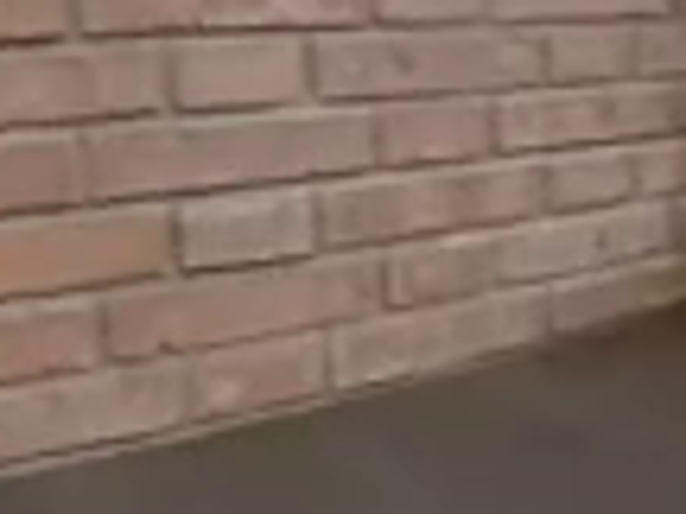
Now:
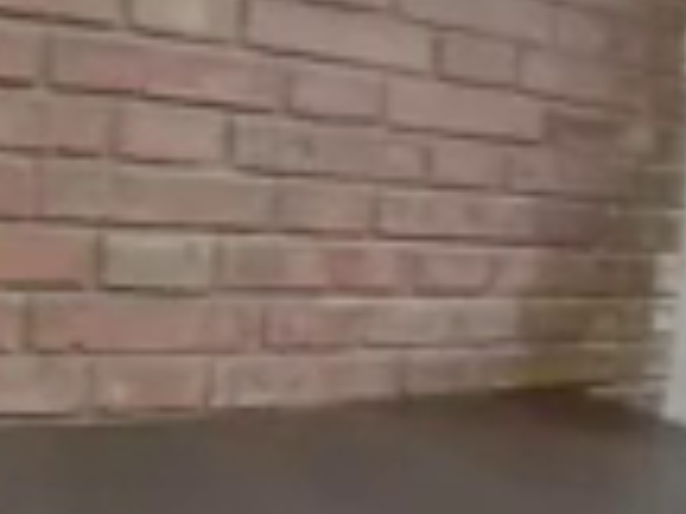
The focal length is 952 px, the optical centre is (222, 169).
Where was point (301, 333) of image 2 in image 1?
[426, 283]
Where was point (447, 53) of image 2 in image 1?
out of view
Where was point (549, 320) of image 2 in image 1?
out of view
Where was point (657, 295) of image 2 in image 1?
out of view
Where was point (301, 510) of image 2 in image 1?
out of view
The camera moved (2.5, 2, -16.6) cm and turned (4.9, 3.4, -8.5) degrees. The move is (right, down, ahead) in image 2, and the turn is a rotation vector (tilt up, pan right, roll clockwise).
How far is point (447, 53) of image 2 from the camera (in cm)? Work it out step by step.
In image 1: out of view, so can't triangulate
Depth by eye: about 102.1 cm
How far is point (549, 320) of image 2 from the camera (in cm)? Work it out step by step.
In image 1: out of view, so can't triangulate
Depth by eye: about 112.2 cm
